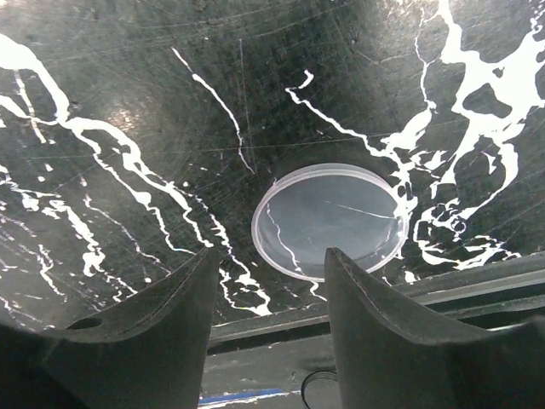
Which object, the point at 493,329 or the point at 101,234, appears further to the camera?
the point at 493,329

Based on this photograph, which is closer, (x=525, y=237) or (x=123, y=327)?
(x=123, y=327)

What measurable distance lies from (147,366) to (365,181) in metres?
0.108

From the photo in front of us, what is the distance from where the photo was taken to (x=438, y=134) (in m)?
0.133

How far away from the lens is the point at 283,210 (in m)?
0.161

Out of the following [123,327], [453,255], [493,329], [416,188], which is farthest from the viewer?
[493,329]

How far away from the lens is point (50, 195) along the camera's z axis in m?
0.163

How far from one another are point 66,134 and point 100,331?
0.101 m

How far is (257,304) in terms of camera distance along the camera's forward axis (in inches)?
8.26

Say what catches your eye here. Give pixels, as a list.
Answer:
- clear round tube lid (330,219)

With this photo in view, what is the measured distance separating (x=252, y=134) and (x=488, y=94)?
82mm

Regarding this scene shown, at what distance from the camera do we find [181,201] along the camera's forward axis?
161 millimetres

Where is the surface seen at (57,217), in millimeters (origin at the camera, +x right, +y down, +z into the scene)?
(-101, 6, 171)

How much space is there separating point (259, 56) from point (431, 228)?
0.347 feet

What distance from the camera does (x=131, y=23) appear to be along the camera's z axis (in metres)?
0.114

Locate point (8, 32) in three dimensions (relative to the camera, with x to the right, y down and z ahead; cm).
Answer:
(-8.4, -5.5, 11.7)

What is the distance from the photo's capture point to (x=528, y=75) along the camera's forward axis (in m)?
0.118

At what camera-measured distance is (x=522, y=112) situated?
126 millimetres
